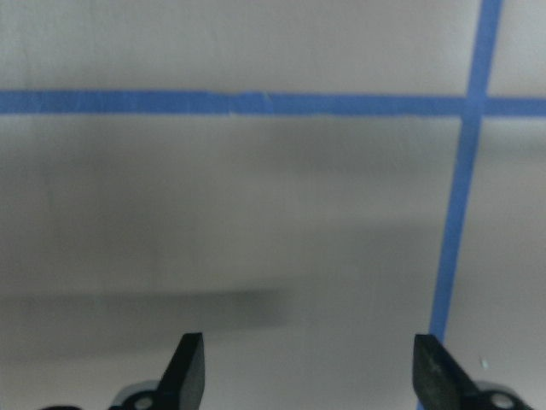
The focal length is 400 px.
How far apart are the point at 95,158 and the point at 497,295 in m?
0.219

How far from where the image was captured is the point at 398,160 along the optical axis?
189mm

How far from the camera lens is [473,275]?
0.214 m

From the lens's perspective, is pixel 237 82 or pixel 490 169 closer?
pixel 237 82

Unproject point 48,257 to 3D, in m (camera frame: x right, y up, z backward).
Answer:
(-0.107, -0.024, -0.186)

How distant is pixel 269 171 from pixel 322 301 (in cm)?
7.6

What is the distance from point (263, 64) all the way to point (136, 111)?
5.8cm

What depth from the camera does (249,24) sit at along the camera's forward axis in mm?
163

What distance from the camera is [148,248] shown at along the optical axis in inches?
7.47

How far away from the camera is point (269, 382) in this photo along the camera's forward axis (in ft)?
0.726

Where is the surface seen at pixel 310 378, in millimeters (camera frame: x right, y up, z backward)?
(20, -97, -224)

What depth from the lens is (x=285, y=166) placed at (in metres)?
0.184

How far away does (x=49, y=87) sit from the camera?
0.536ft

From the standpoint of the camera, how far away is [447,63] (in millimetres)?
177

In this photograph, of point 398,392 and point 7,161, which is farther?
point 398,392

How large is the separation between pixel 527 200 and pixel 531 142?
3.0 centimetres

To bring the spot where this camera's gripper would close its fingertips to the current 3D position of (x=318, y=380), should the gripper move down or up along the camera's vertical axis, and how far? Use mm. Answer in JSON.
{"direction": "down", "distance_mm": 41}

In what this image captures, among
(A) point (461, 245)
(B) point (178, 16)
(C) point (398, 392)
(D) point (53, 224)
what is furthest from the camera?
(C) point (398, 392)

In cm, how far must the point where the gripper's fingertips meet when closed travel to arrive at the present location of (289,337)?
5.5

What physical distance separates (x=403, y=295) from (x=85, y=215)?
165 mm

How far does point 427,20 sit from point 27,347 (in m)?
0.245

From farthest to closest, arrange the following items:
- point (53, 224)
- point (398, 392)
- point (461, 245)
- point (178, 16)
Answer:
1. point (398, 392)
2. point (461, 245)
3. point (53, 224)
4. point (178, 16)

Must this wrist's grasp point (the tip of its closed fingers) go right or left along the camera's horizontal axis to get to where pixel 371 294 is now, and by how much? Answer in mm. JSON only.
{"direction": "right", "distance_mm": 39}

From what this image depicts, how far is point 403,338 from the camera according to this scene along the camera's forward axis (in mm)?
222

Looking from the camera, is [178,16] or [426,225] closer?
[178,16]

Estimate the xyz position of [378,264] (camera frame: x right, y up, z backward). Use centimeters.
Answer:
(5.3, -3.0, -20.5)

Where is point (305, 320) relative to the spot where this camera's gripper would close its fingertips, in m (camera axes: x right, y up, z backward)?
(0.004, -0.003, -0.051)
